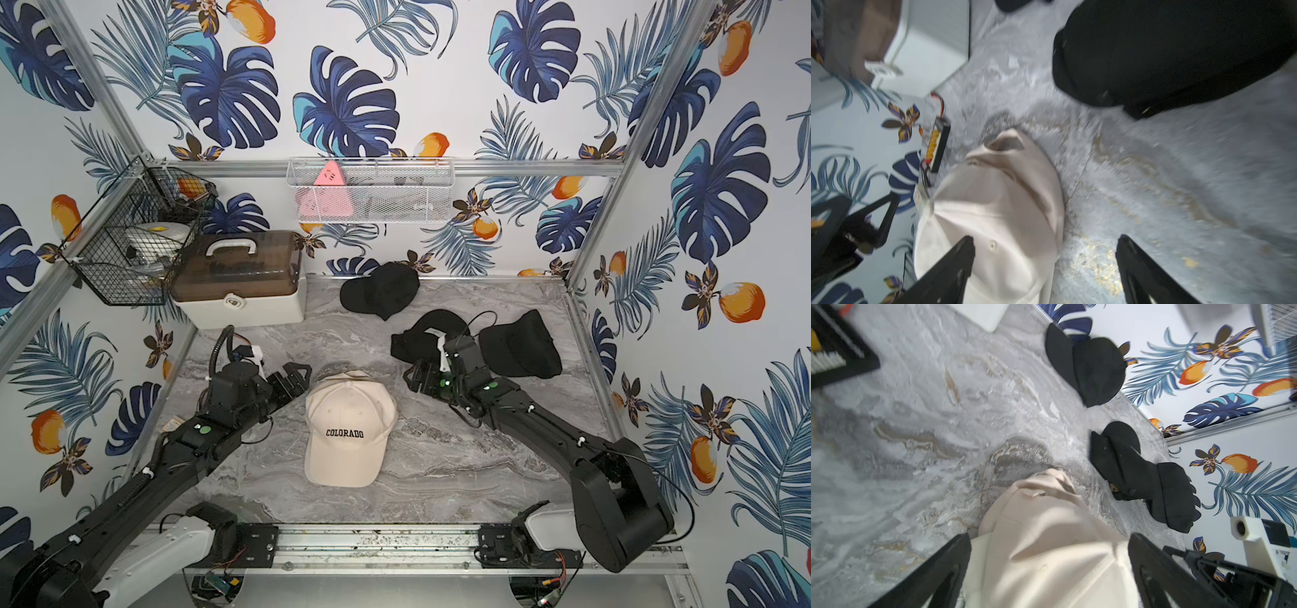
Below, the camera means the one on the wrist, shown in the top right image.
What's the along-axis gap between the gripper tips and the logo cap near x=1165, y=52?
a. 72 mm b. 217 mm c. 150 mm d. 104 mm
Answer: a
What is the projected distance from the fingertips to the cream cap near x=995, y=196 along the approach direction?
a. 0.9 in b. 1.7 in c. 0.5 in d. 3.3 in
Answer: d
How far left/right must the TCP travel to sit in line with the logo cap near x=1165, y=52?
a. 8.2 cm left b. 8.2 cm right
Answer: b
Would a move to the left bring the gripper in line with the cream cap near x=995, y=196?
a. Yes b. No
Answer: a
